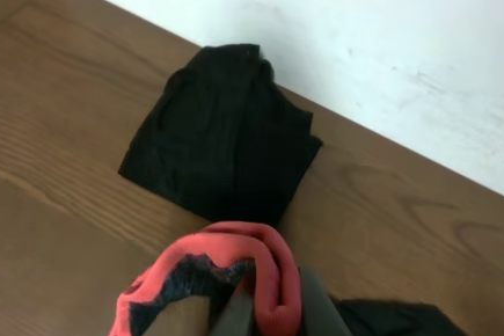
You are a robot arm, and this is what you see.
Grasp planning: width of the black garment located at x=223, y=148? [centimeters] about 23.1 cm
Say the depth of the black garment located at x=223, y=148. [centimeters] about 50.0 cm
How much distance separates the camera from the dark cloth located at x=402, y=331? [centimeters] about 50.4 cm
